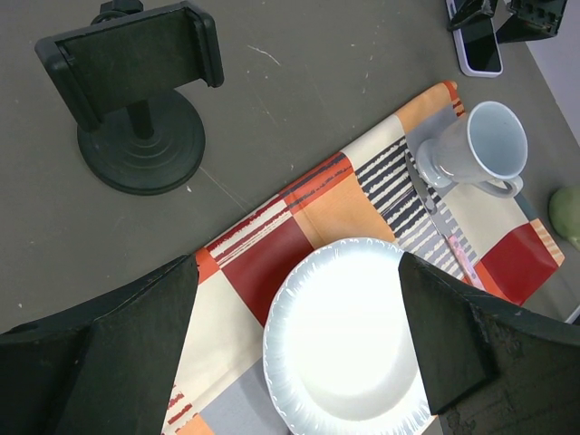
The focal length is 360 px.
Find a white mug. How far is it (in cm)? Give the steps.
Pixel: (486, 136)
Edge pixels: (430, 138), (526, 153)
Apparent size = √((526 − 430)² + (153 − 138)²) = 97 px
True size ≈ 11.1 cm
Depth = focal length × true size ÷ apparent size = 360 × 11.1 ÷ 97 = 41.2 cm
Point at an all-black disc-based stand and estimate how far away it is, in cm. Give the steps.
Pixel: (115, 70)
Edge pixels: (78, 122), (220, 60)
Apparent size = √((220 − 78)² + (122 − 60)²) = 155 px
True size ≈ 7.1 cm
Depth = focal length × true size ÷ apparent size = 360 × 7.1 ÷ 155 = 16.5 cm
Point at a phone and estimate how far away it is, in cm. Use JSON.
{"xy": [476, 41], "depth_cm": 51.0}
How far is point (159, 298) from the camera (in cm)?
11.0
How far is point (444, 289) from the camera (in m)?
0.10
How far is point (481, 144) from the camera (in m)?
0.41
